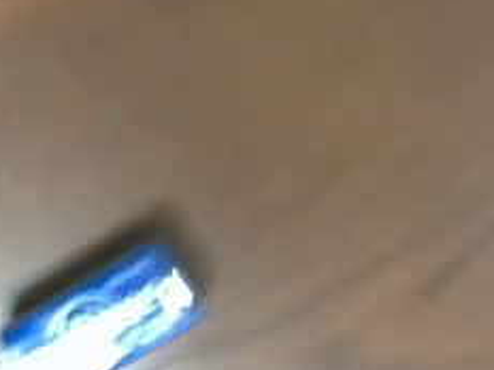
[request] Report the longest visible dimension of the blue Oreo packet near (128,307).
[reply] The estimate for the length of the blue Oreo packet near (128,307) is 73 millimetres.
[request] Is the blue Oreo packet near (128,307) small enough across to fit a 20 millimetres opening? True or false?
[reply] false
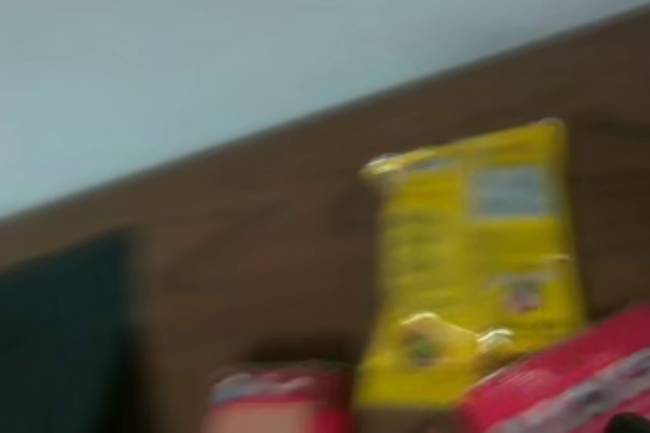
[request] Is the yellow packet near (478,269) small enough across to fit a 260 millimetres opening? True or false?
[reply] true
